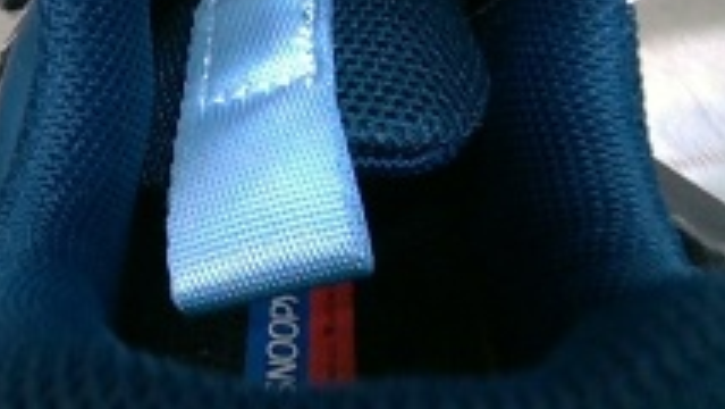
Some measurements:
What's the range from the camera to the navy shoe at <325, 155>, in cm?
7.3
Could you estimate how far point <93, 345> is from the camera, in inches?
2.2
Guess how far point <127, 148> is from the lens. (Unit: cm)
6.9
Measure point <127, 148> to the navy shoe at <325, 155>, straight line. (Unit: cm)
1.9
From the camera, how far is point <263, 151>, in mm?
73
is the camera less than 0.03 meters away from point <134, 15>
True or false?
False.
